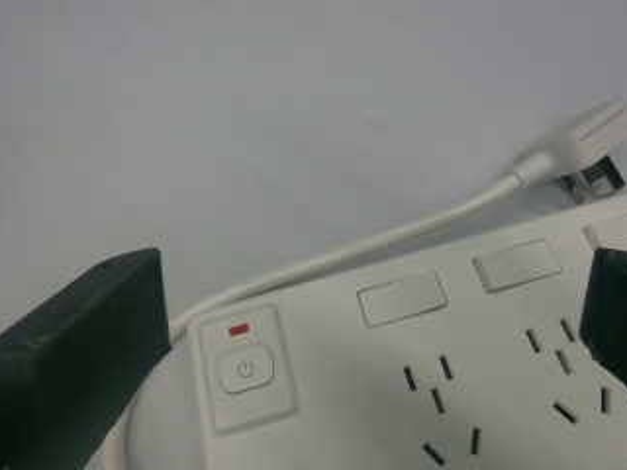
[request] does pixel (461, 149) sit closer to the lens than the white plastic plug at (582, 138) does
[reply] no
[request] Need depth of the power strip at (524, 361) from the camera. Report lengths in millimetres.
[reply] 138 mm
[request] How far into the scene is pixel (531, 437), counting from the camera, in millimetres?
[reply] 129 mm
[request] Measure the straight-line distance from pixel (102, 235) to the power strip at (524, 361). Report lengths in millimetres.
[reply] 186 mm
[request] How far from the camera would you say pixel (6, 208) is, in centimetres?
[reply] 21.6 cm
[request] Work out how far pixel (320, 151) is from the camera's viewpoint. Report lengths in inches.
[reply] 8.4 in
